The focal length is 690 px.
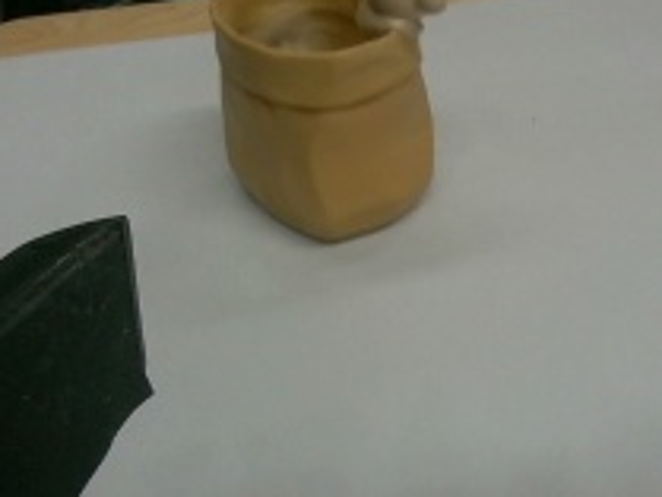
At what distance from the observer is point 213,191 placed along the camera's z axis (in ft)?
0.97

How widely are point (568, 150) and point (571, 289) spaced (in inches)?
3.44

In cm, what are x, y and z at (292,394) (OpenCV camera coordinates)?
(-1.1, 4.6, 22.1)

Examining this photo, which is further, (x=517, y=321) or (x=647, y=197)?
(x=647, y=197)

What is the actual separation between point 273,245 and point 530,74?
0.18 metres

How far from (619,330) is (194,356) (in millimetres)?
144

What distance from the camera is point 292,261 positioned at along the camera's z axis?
26.4 cm

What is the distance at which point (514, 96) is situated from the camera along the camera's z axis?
1.107ft

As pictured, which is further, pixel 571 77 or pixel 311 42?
pixel 571 77

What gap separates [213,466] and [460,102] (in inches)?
8.37

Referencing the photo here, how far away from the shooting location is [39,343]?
0.07 m

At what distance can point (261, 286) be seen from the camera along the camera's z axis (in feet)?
0.84

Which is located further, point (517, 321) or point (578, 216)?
point (578, 216)

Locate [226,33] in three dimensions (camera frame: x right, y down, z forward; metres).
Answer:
(-0.035, -0.073, 0.236)

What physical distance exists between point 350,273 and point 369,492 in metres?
0.09

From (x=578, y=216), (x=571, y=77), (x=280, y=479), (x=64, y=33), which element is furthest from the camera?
(x=64, y=33)

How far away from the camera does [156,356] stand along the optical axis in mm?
237

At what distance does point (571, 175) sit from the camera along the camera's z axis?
291 millimetres

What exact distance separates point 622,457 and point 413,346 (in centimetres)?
7.3

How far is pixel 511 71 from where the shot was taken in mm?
356

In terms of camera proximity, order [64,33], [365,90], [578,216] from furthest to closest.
1. [64,33]
2. [578,216]
3. [365,90]

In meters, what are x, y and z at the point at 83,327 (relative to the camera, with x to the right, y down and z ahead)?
(-0.027, 0.009, 0.081)

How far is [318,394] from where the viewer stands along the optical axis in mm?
220
